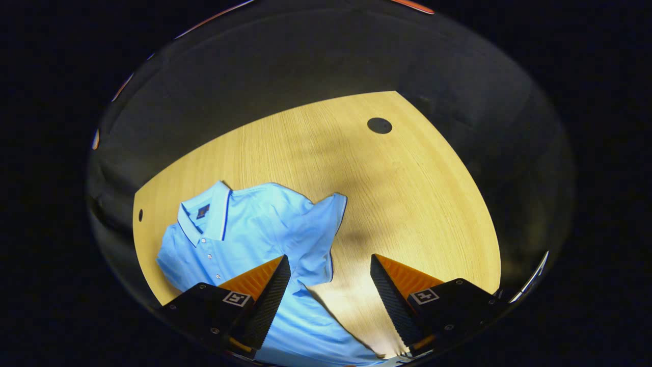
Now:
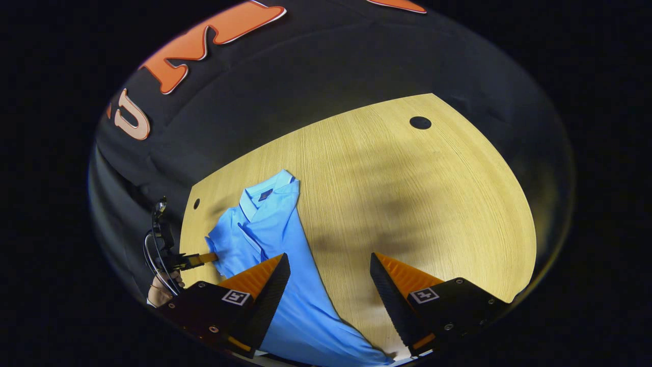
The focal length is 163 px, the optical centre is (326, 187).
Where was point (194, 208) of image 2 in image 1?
[139, 220]
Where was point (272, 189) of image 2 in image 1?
[209, 204]
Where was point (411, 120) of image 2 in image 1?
[369, 122]
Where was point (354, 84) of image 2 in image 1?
[308, 77]
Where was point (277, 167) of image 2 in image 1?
[214, 176]
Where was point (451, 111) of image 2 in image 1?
[415, 114]
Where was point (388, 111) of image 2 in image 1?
[344, 110]
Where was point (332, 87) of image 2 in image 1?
[282, 79]
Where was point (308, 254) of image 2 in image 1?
hidden
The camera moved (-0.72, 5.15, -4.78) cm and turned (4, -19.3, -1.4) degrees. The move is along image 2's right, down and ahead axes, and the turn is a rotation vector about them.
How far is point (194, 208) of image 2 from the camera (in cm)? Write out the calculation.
In image 1: (139, 220)
Lens distortion: too large to triangulate
Estimated depth ≈ 53.7 cm
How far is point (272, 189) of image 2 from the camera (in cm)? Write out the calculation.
In image 1: (209, 204)
Lens distortion: too large to triangulate
Estimated depth ≈ 38.8 cm
